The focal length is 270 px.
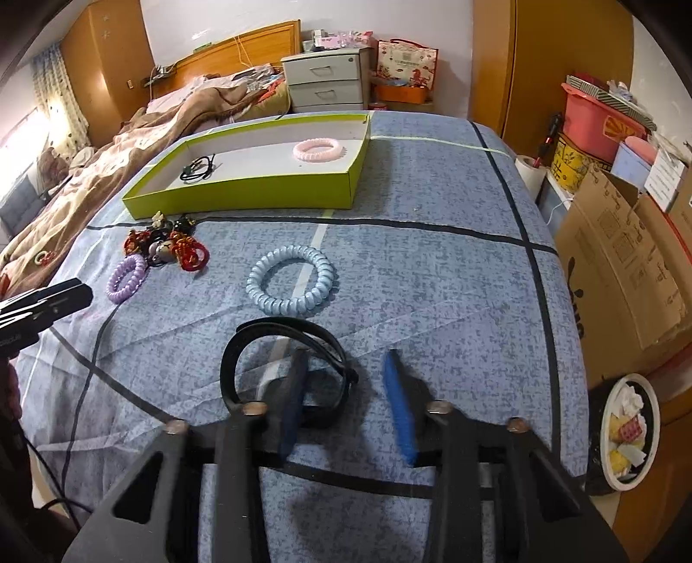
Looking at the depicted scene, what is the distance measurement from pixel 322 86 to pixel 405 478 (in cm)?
146.3

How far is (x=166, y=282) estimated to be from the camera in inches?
6.87

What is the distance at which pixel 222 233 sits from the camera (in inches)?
7.83

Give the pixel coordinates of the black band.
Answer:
(285, 368)

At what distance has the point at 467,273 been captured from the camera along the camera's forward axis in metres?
0.154

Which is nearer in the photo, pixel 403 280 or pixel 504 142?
pixel 403 280

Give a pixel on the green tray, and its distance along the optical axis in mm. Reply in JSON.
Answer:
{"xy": [242, 197], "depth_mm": 202}

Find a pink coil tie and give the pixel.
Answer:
(320, 149)

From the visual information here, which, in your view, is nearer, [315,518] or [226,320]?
[315,518]

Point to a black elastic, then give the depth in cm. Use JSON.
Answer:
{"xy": [199, 166], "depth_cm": 29.1}

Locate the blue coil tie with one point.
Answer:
(291, 282)

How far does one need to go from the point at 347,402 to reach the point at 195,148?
39.8 cm

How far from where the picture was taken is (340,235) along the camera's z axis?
0.183m

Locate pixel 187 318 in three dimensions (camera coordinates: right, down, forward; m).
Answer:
(-0.103, 0.018, 0.154)

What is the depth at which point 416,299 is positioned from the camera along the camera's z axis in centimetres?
14.7

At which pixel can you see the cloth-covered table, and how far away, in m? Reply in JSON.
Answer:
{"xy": [454, 268], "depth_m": 0.157}

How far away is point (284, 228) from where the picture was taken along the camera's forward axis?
193mm

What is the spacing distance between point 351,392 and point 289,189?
151 mm

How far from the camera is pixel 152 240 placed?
0.640ft

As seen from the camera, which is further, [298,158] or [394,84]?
[394,84]

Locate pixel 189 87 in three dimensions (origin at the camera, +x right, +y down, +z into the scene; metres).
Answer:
(-1.097, -1.443, 1.230)

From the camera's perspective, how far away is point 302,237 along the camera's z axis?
0.186 metres

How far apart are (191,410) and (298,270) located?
108 mm
